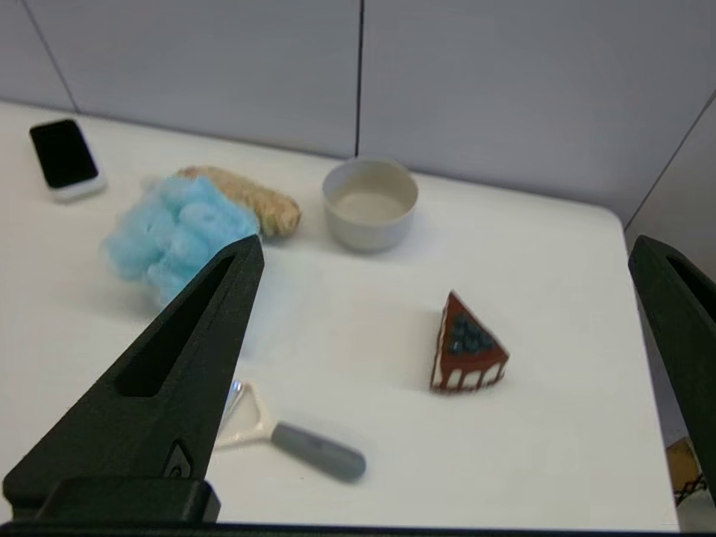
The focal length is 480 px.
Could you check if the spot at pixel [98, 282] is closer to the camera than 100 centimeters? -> Yep.
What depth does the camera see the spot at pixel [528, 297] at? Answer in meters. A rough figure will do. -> Looks like 0.56 meters.
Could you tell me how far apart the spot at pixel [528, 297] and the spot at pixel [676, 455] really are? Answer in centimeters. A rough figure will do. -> 92 centimeters or so.
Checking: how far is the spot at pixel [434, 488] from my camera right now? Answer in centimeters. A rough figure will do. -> About 42 centimeters from the camera.
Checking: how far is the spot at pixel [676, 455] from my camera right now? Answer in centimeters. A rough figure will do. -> 112 centimeters from the camera.
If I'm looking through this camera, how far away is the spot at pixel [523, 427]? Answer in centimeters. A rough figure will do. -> The depth is 45 centimeters.
